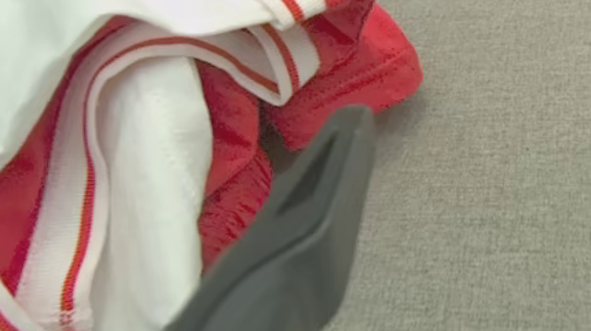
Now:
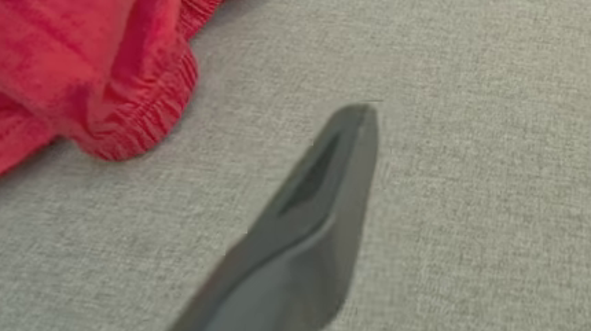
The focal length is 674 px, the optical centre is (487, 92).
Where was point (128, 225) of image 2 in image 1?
out of view
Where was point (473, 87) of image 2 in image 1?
[542, 147]
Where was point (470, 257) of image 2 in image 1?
out of view
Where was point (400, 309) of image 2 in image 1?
out of view
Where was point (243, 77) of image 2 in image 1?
hidden
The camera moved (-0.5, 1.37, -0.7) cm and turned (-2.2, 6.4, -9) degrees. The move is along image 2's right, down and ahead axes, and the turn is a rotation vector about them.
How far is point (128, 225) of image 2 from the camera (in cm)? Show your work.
Same point in image 1: out of view, so can't triangulate
Depth by eye ≈ 20.6 cm
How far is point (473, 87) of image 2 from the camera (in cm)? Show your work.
Same point in image 1: (542, 147)
Lens distortion: small
Corrected for the turn = (542, 147) rotated by (2.2, -6.4, 9) degrees = (460, 123)
Shift in y = 123 − 87 = 36 px
Pixels from centre = 123 − 92 = 31 px
Depth = (focal length × move down − pixels from centre × move ahead) ÷ shift = (674 × 1.37 − 31 × (-0.7)) ÷ 36 = (923.38 − (-21.7)) ÷ 36 = 945.08 ÷ 36 = 26.3 cm
